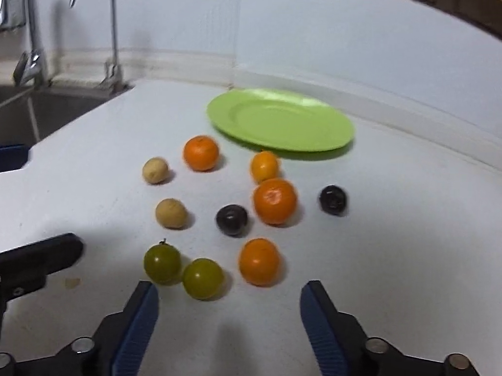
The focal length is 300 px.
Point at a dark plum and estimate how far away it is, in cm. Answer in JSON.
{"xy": [231, 220], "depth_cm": 24.5}
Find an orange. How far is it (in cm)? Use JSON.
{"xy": [259, 262], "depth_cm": 20.7}
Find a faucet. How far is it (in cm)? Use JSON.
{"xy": [31, 15], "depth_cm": 48.8}
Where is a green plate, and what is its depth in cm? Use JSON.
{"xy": [318, 134], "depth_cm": 40.9}
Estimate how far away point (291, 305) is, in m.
0.206
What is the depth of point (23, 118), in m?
0.618
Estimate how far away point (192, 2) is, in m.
0.487
